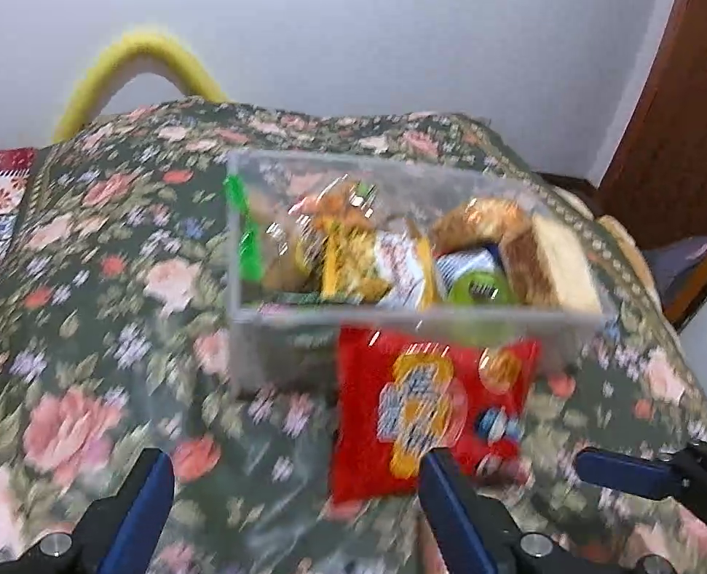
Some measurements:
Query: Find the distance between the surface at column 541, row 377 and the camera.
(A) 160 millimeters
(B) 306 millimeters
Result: (B)
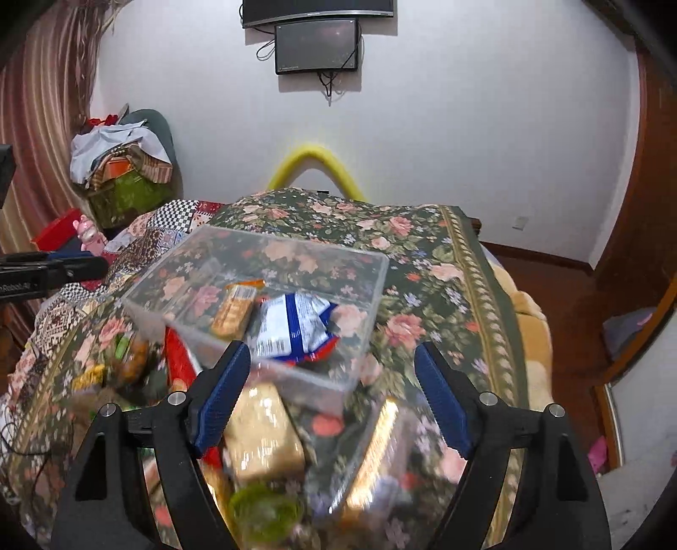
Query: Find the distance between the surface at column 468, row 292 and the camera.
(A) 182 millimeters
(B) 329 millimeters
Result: (B)
